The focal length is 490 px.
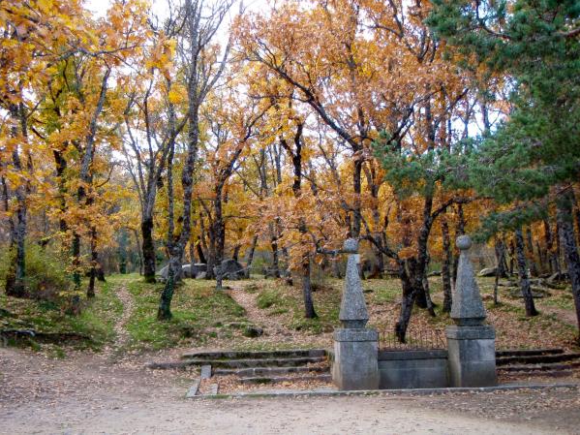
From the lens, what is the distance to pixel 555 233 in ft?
77.9

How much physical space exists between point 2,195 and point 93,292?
4789 millimetres

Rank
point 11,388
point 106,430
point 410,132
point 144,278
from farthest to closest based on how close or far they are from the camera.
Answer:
point 144,278 > point 410,132 > point 11,388 > point 106,430

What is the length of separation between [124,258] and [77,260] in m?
28.0

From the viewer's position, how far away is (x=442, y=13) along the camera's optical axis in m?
6.82

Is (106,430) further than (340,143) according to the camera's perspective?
No

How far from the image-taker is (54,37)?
4.61 m

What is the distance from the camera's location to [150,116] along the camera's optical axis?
21.1 metres

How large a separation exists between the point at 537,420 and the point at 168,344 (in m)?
9.85

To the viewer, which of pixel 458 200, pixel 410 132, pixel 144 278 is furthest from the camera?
pixel 144 278

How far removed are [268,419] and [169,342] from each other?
7.50 meters

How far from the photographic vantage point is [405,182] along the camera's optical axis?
9.24 meters

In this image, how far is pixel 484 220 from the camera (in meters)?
9.26

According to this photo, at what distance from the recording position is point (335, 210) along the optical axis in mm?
13087

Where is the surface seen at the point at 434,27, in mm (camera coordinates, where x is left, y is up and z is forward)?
(-2085, 2742, 7019)

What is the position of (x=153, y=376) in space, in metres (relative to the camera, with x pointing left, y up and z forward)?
(3.21, -3.73, 11.42)

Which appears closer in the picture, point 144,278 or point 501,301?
point 501,301

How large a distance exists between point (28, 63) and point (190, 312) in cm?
1339

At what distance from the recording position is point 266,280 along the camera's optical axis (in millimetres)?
25705

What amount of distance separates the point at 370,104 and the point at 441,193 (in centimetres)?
300

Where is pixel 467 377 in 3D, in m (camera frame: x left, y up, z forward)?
(-3.56, -3.21, 9.76)

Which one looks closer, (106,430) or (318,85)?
(106,430)

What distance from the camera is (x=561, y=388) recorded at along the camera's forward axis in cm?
937
